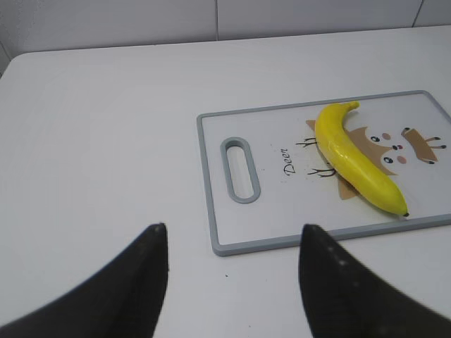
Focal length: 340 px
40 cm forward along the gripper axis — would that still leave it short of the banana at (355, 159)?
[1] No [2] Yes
1
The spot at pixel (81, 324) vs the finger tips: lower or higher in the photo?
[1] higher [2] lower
2
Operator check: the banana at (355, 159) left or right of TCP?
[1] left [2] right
2
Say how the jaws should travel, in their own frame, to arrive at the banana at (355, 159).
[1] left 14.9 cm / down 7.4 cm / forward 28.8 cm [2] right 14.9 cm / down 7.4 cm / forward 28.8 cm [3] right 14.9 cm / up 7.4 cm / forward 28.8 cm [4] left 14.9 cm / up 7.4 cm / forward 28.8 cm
2
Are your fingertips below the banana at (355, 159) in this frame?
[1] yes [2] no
1
